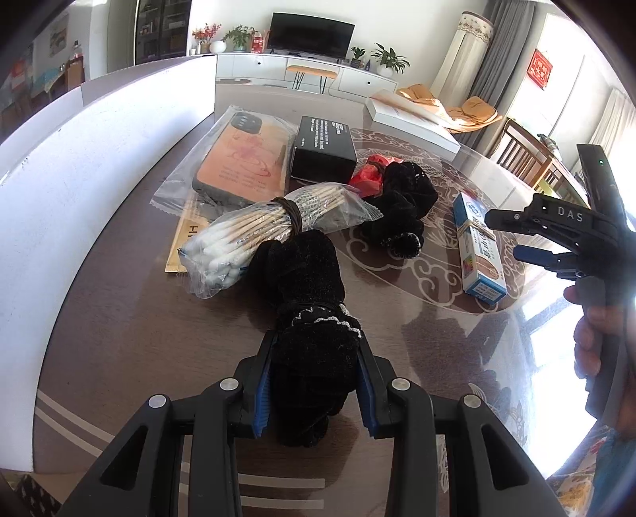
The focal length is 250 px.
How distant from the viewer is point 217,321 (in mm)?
134

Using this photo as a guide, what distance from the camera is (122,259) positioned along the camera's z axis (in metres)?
0.14

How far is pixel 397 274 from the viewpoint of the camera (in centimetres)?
18.1

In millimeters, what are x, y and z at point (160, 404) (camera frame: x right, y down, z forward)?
(-50, 43, 62)

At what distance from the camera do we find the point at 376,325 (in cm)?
15.3

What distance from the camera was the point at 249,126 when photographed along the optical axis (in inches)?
8.79

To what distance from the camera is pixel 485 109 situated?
4.458ft

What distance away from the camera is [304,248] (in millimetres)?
129

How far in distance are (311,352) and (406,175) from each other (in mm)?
181

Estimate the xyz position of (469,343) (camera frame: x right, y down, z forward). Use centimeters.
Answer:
(12.5, 5.3, 15.9)

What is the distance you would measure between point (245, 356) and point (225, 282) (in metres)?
0.04

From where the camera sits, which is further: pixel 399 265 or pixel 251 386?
pixel 399 265

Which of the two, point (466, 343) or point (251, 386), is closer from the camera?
point (251, 386)

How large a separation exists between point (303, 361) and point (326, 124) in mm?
260

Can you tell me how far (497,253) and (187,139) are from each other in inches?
14.85

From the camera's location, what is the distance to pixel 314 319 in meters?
0.10

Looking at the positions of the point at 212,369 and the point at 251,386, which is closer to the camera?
the point at 251,386

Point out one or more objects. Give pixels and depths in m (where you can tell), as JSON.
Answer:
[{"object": "dark glass-topped table", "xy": [119, 326]}, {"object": "black fuzzy glove", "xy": [310, 318], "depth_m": 0.102}]
